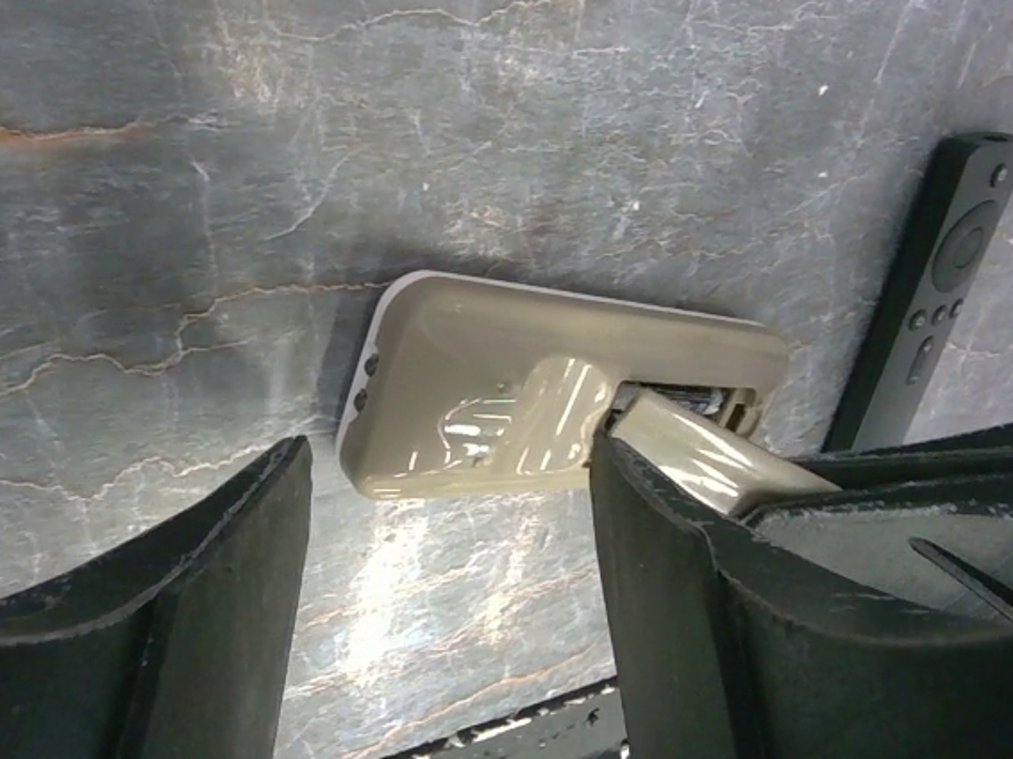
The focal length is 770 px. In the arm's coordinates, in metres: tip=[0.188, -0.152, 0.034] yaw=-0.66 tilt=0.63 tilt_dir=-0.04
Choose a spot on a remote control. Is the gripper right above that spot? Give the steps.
Remote control: pixel (978, 159)
Where the gripper would land: (431, 436)
Offset right in the picture: about 0.194 m
Offset up in the picture: about 0.028 m
Picture right, in the arm's axes = (cos(yaw), sin(yaw)) = (cos(-0.66), sin(-0.66)) = (0.790, -0.613)
Picture up, in the arm's axes = (-sin(yaw), cos(yaw)) = (0.613, 0.790)
Move = offset right * picture right + offset up * picture up = 0.194 * (0.790, -0.613) + 0.028 * (0.613, 0.790) = (0.170, -0.097) m
Goal = tip + move = (0.188, -0.152) + (0.170, -0.097) = (0.358, -0.249) m
Length of the move = sqrt(0.170^2 + (-0.097)^2) = 0.196 m
Lined up (within 0.02 m)? 0.196 >= 0.02, so no
